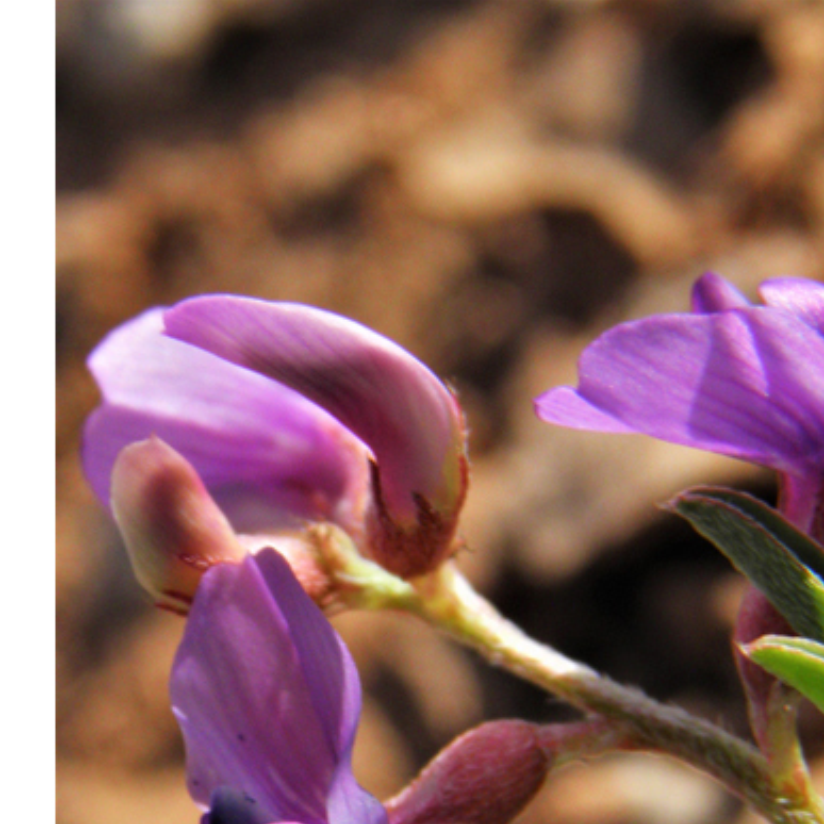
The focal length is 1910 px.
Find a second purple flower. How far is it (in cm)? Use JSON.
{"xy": [288, 422], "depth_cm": 6.6}
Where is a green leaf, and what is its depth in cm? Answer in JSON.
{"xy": [808, 586], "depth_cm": 5.8}
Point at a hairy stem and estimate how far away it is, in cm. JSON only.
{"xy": [644, 733], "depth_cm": 6.0}
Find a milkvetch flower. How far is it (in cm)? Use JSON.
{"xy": [303, 767], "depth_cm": 5.8}
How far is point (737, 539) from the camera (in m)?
0.059
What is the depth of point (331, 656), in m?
0.057
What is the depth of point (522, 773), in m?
0.061
